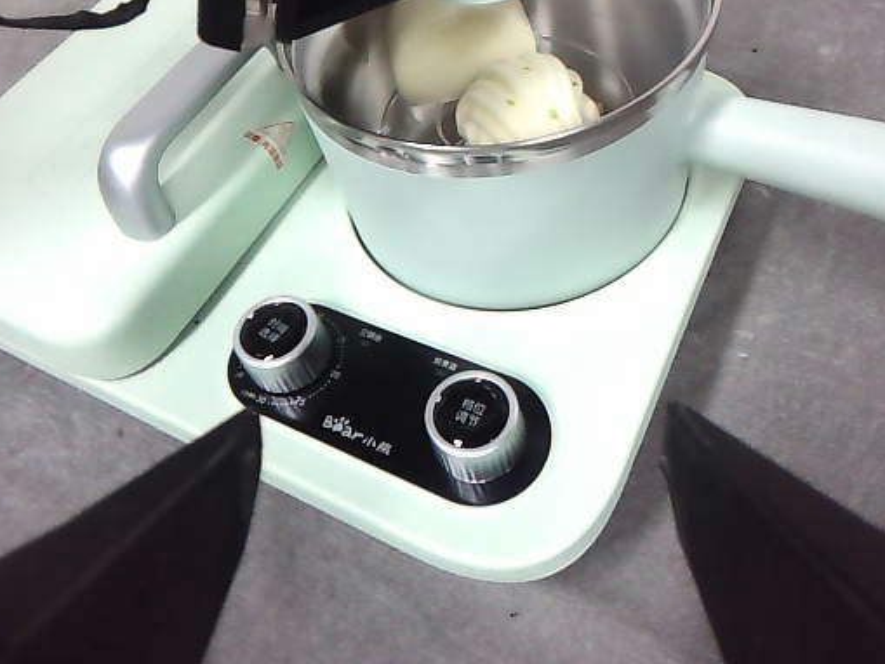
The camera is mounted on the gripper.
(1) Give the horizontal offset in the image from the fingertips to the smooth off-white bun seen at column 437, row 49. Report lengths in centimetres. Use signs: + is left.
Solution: +0.9
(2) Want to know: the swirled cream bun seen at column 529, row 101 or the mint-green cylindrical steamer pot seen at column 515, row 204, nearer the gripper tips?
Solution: mint-green cylindrical steamer pot
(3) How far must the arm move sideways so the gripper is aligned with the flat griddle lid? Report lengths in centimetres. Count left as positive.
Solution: +17.4
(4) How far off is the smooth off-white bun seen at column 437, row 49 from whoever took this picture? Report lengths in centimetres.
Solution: 32.3
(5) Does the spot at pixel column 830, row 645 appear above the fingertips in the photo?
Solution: no
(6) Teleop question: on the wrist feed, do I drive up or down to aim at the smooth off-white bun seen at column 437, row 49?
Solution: up
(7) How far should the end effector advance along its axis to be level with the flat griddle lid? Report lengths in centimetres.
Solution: 20.7
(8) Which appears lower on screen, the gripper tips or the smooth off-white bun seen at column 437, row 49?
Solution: the gripper tips
